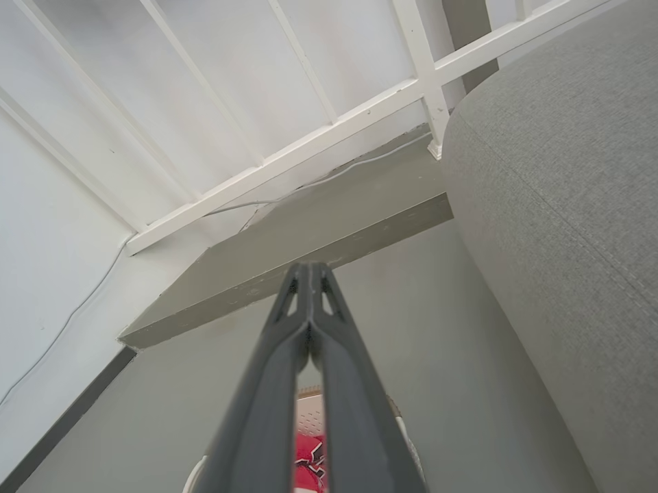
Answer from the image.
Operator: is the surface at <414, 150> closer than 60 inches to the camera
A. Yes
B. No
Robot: A
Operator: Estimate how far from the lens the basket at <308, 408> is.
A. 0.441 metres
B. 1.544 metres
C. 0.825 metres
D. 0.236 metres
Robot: A
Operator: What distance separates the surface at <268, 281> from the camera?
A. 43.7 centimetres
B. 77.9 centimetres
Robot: B
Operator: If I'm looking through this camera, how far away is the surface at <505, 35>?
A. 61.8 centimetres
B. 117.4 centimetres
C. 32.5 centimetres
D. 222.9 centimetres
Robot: A
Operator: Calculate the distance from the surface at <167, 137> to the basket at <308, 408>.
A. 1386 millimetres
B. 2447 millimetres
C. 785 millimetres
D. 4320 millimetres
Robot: C
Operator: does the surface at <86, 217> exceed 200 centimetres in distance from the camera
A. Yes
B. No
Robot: B
